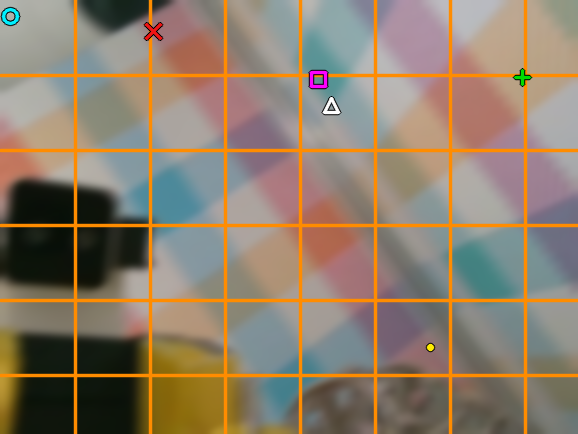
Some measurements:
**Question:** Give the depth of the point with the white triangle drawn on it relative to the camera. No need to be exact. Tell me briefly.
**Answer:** Approximately 78 cm.

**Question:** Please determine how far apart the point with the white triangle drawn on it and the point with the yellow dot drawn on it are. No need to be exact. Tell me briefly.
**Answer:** roughly 40 cm

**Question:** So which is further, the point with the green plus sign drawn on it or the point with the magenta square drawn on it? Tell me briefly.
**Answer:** The point with the magenta square drawn on it sits farther back.

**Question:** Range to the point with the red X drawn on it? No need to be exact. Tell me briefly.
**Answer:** It's 86 cm away.

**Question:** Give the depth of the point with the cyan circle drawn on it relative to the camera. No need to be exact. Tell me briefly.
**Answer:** Somewhere near 200 cm.

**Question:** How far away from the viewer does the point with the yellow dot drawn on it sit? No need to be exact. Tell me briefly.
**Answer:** Roughly 81 cm from the viewpoint.

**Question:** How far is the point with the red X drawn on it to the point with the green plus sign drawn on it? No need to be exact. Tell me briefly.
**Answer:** Close to 59 cm.

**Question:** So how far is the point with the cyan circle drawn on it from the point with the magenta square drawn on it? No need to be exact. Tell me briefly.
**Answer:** About 177 cm.

